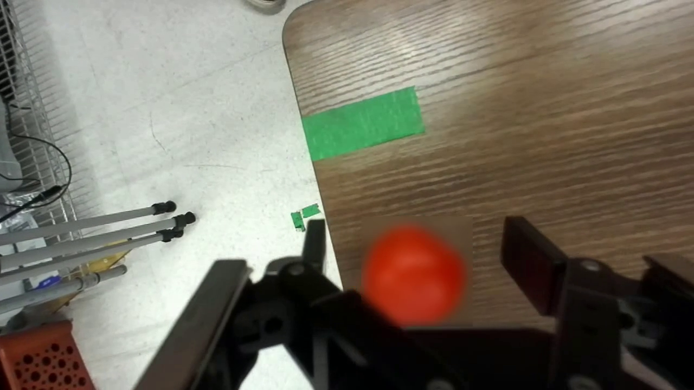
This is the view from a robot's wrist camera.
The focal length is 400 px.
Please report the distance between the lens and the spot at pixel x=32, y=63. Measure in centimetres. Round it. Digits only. 100
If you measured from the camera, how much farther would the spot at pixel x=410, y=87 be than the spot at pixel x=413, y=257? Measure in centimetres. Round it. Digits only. 3
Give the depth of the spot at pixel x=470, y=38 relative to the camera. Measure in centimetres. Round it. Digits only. 19
